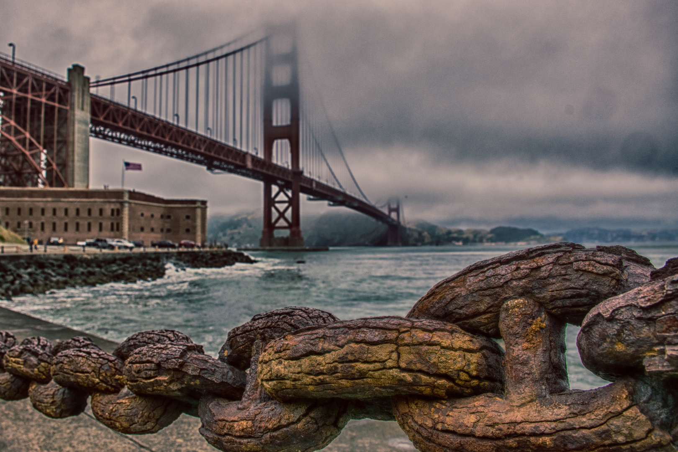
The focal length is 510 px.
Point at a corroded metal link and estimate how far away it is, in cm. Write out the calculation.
Location: (381, 361)
Edge pixels: (259, 363), (501, 359)
Size in pixels = √((501 − 259)² + (363 − 359)²) = 242 px
Real size ≈ 20.0 cm
Distance from the camera = focal length × real size ÷ size in pixels = 510 × 20.0 ÷ 242 = 42.1 cm
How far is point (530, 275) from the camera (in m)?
0.416
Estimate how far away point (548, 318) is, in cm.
41.6
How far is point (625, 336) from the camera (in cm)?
41.0
